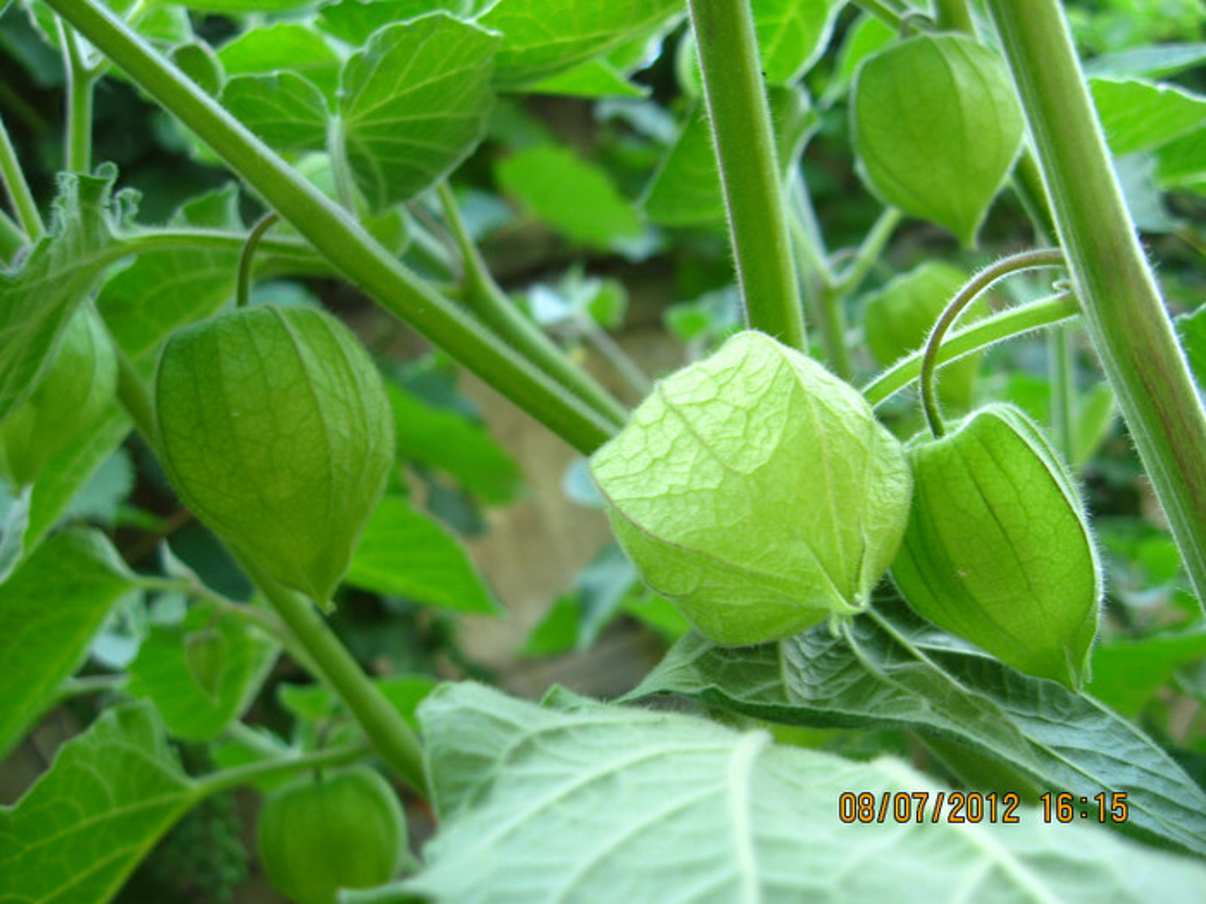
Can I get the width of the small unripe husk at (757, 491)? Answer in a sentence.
The small unripe husk at (757, 491) measures 3.1 centimeters across.
